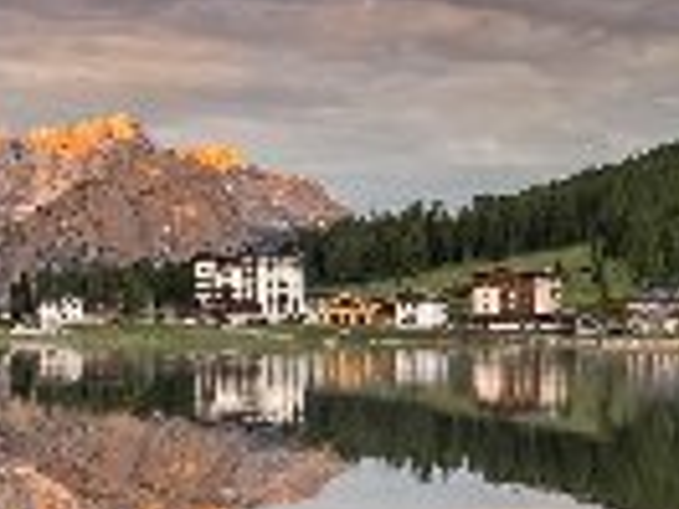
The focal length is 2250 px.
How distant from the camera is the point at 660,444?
75574mm

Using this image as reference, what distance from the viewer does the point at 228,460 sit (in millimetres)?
68876

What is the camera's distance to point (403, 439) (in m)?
80.8

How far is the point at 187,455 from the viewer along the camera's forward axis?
233ft

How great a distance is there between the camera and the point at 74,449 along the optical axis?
73146 mm

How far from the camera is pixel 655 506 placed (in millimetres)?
53889

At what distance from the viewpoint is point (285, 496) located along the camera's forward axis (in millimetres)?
56364
